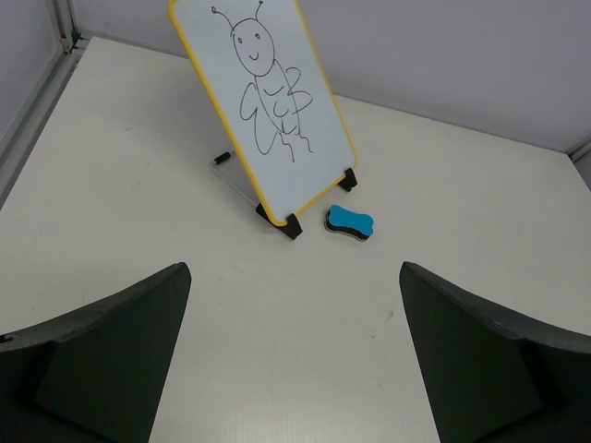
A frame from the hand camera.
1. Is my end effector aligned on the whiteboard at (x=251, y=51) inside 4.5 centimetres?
No.
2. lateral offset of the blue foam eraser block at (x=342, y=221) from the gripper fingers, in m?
0.068 metres to the right.
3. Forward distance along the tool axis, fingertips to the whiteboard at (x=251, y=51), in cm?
38.5 centimetres.
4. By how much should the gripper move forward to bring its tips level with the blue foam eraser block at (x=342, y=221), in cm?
26.6 centimetres.
